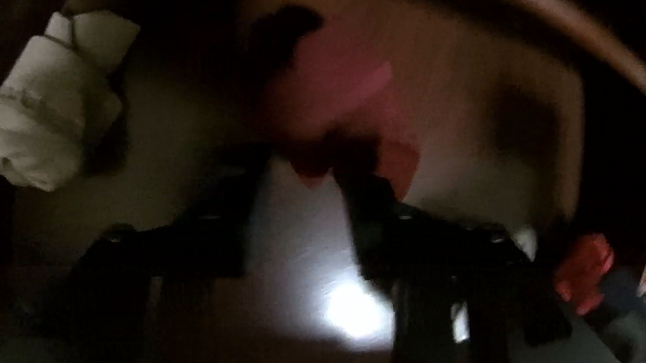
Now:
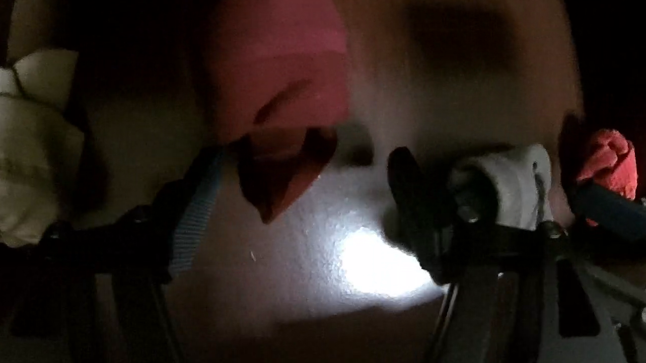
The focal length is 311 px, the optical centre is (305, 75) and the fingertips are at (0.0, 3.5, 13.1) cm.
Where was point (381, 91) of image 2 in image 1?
[422, 141]
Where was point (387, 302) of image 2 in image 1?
[346, 340]
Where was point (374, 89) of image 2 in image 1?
[417, 138]
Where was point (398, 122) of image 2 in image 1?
[428, 172]
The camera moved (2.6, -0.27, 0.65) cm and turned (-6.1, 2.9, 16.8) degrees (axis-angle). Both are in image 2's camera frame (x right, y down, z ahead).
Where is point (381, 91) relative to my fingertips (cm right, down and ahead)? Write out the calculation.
Match in image 1: (422, 141)
Lens distortion: too large to triangulate
Depth ≈ 15.9 cm
Right of the camera = (x - centre x) * depth / focal length = (381 - 305) * 15.9 / 311 = 3.9 cm
Down from the camera = (y - centre y) * depth / focal length = (91 - 75) * 15.9 / 311 = 0.8 cm
Offset = (right, down, depth) - fingertips = (3.9, 0.8, 15.9) - (0.0, 3.5, 13.1) = (3.9, -2.7, 2.8) cm
Between the fingers? no
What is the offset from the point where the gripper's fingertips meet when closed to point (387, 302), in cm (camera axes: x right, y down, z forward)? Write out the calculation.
Match in image 1: (346, 340)
Lens distortion: too large to triangulate
Depth ≈ 15.2 cm
Right of the camera ≈ 5.2 cm
Down from the camera ≈ 14.3 cm
Offset = (right, down, depth) - fingertips = (5.2, 14.3, 15.2) - (0.0, 3.5, 13.1) = (5.2, 10.8, 2.1) cm
Between the fingers? no
